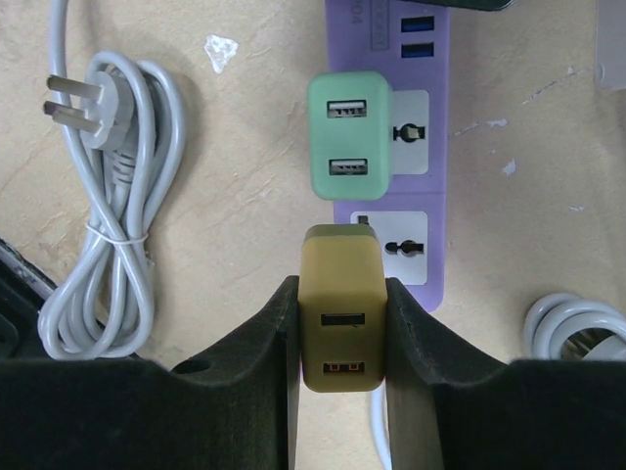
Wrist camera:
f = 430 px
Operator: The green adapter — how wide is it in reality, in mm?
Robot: I'd say 26 millimeters.
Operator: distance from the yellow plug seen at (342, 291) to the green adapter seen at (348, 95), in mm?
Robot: About 61 millimeters.
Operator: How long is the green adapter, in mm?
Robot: Best guess, 40 millimeters.
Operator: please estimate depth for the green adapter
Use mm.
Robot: About 132 millimeters from the camera.
